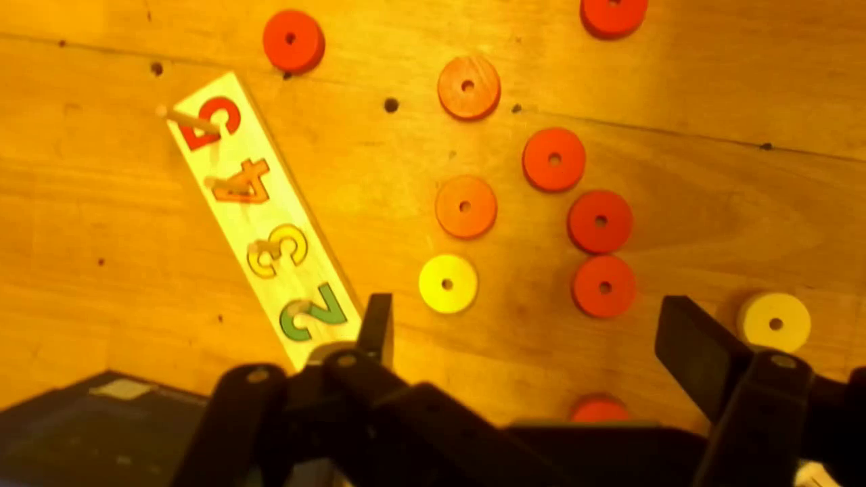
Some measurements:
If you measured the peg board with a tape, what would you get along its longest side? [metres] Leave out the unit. 0.178
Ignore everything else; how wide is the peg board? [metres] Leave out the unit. 0.056
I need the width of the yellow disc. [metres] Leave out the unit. 0.035
